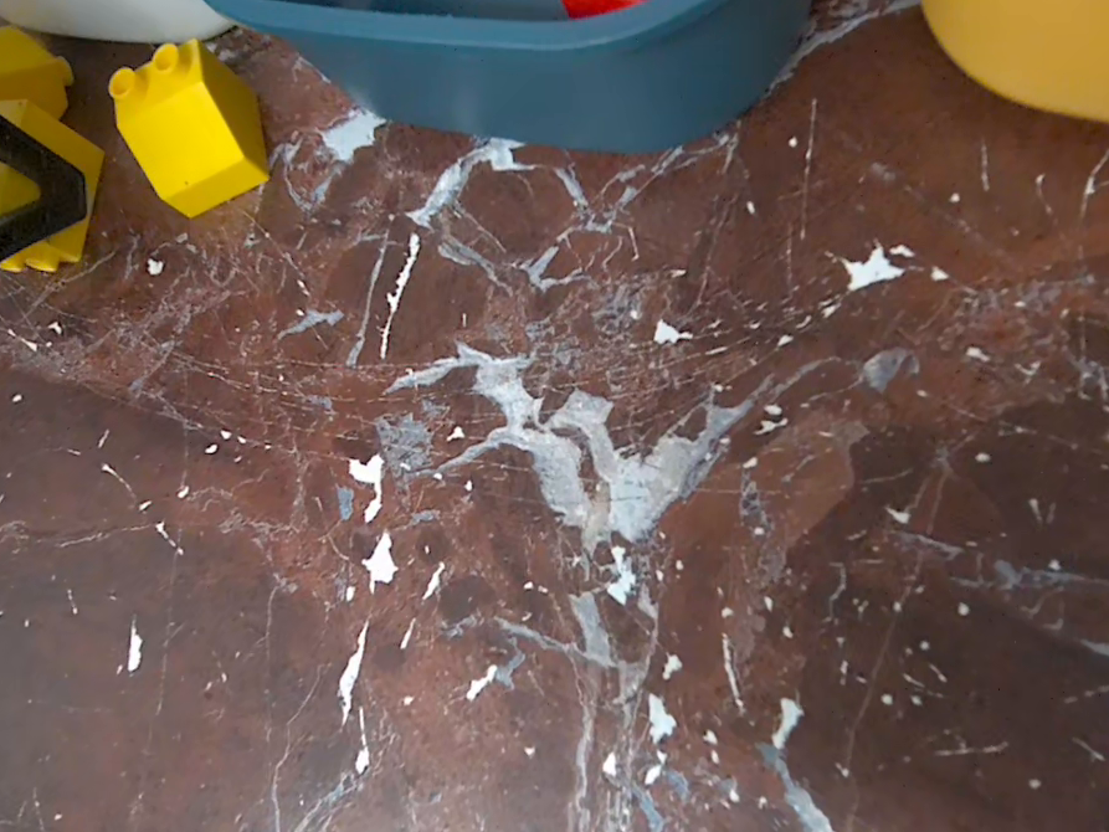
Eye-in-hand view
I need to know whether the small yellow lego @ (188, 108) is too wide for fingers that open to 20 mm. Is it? yes
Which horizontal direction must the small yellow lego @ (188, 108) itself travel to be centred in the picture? right
